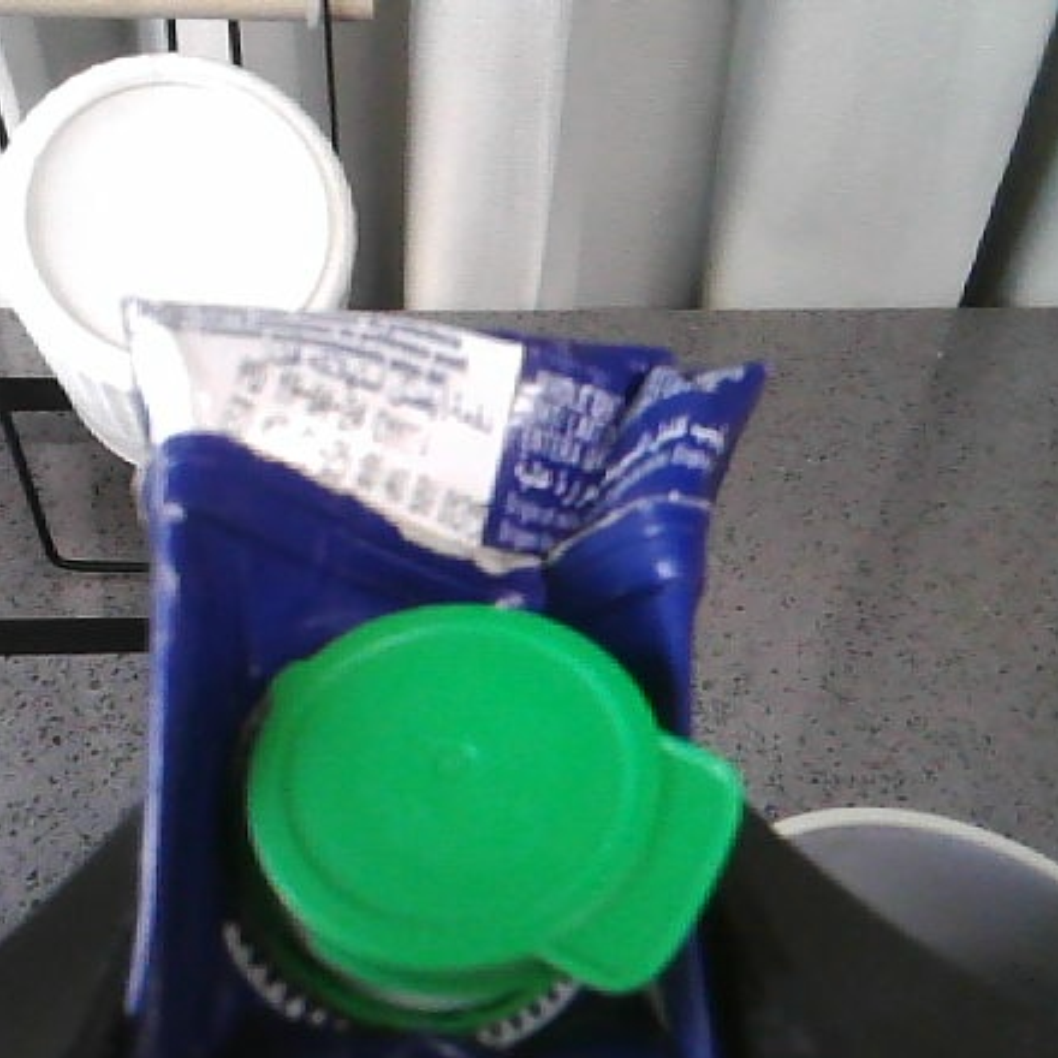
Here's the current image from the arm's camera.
[request] What's the z-distance of the round green cap at (470, 821) from the camera?
[reply] Around 7.8 centimeters.
[request] narrower than 1 centimeter, the round green cap at (470, 821)? Yes or no?
[reply] No.
